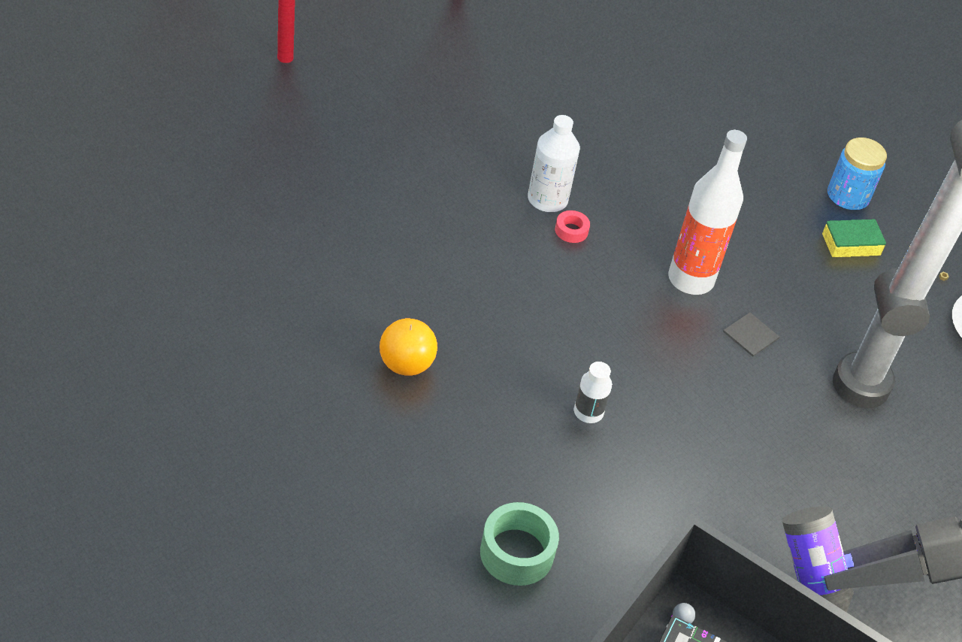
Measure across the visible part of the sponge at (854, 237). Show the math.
Physical size ~ 9.7 cm
Edges: (825, 239), (883, 237)
Size in pixels = sqrt((883 - 825)**2 + (239 - 237)**2) = 58 px
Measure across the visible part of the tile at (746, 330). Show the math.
Physical size ~ 6.1 cm
Edges: (736, 321), (766, 346)
Size in pixels = sqrt((766 - 736)**2 + (346 - 321)**2) = 39 px
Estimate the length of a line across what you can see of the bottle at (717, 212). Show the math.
Physical size ~ 7.4 cm
Edges: (689, 204), (736, 219)
Size in pixels = sqrt((736 - 689)**2 + (219 - 204)**2) = 49 px
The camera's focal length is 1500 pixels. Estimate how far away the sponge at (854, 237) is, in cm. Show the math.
Distance = focal length * physical size / size in pixels = 1500 * 9.7 / 58 = 250.9 cm
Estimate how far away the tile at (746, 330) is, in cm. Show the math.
Distance = focal length * physical size / size in pixels = 1500 * 6.1 / 39 = 234.6 cm
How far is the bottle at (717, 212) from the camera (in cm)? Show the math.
Distance = focal length * physical size / size in pixels = 1500 * 7.4 / 49 = 226.5 cm
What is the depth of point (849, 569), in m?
1.922
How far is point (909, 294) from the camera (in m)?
2.106
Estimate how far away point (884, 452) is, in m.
2.219
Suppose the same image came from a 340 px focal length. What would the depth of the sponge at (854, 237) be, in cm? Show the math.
Distance = focal length * physical size / size in pixels = 340 * 9.7 / 58 = 56.9 cm
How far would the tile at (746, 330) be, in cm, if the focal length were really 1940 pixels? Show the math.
Distance = focal length * physical size / size in pixels = 1940 * 6.1 / 39 = 303.4 cm
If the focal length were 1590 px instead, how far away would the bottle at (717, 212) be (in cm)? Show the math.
Distance = focal length * physical size / size in pixels = 1590 * 7.4 / 49 = 240.1 cm
